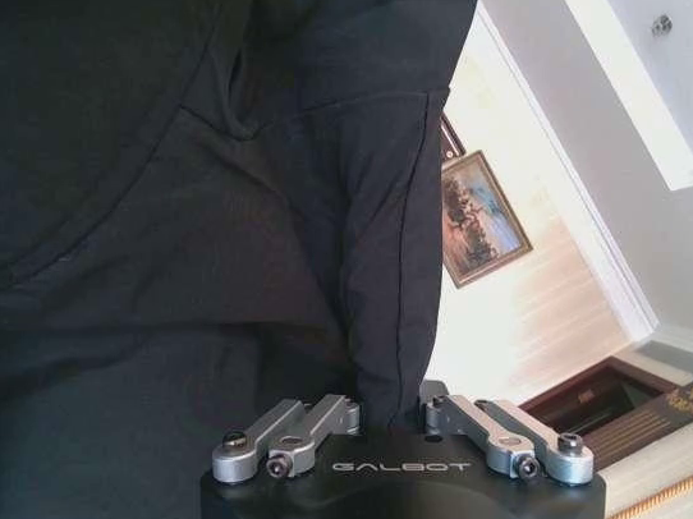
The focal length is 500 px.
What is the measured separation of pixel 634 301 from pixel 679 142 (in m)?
1.407

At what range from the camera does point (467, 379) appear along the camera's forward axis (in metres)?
3.646

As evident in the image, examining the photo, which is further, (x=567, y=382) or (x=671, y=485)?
(x=567, y=382)

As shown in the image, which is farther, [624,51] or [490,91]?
[490,91]

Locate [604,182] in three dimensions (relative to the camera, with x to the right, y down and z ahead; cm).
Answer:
(169.1, -50.8, 324.2)

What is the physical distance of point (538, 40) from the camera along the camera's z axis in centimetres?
310.0

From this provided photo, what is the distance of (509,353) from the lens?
3624 millimetres

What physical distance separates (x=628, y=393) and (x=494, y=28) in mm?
2709

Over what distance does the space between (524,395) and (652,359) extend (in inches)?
34.50

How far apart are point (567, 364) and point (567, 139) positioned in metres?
1.611

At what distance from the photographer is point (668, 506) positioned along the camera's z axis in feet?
6.373

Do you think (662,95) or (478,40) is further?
(478,40)

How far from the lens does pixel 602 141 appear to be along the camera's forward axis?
300.0cm

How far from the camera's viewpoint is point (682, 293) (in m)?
3.028

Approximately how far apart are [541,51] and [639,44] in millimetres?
770

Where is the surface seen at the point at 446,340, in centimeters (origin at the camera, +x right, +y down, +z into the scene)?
(71.3, 57.8, 352.3)

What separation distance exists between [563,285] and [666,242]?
32.52 inches

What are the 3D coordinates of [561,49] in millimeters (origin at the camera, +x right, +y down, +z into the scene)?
(1254, -1225, 2900)

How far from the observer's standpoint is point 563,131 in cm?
341.7

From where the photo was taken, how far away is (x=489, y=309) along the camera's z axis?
3.634 meters

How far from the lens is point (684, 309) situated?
3094 mm
